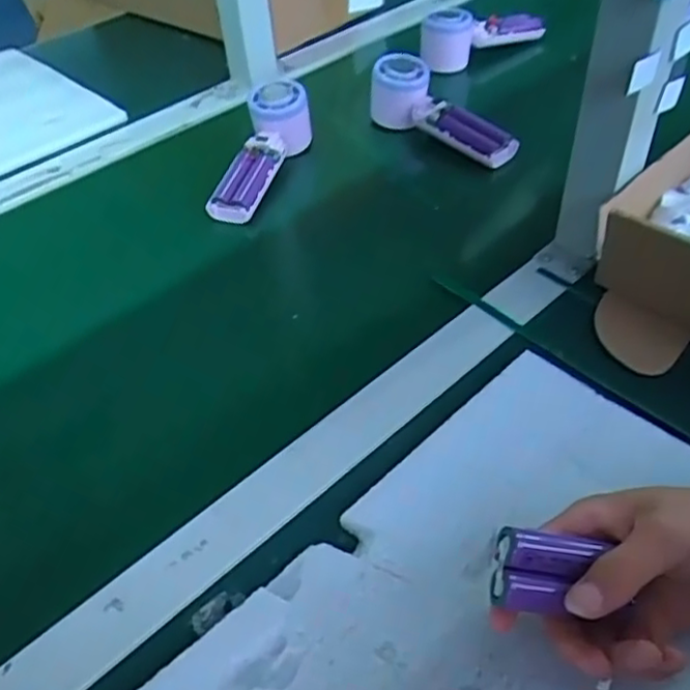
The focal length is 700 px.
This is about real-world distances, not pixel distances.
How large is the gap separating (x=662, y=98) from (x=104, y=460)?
0.555 m

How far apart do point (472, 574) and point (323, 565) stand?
0.261 ft

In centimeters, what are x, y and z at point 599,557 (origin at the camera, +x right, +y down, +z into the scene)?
(11.5, 9.6, 31.8)

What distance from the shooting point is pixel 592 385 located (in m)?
0.459

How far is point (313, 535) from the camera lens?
15.76 inches

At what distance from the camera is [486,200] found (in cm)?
116.6

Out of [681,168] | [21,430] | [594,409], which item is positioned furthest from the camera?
[21,430]

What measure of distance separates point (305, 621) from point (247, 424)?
29.6 cm

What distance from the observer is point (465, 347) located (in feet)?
1.646

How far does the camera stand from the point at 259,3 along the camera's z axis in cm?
71.9

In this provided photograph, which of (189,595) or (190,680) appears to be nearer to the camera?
(190,680)

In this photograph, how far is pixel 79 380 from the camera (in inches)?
24.49

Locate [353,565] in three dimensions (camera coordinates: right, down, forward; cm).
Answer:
(0.5, 11.8, 37.6)

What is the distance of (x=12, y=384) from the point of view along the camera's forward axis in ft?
2.050

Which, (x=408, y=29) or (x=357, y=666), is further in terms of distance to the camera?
(x=408, y=29)

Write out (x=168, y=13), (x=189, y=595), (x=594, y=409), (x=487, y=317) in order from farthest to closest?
(x=168, y=13)
(x=487, y=317)
(x=594, y=409)
(x=189, y=595)

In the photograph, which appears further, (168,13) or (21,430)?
(168,13)

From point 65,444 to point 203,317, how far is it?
20.1 cm

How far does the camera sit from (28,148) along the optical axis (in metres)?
0.745

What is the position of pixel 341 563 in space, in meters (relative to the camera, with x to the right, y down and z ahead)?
(-0.002, 0.117, 0.377)

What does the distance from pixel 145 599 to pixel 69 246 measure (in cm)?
33.8

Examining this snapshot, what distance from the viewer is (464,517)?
0.402 metres
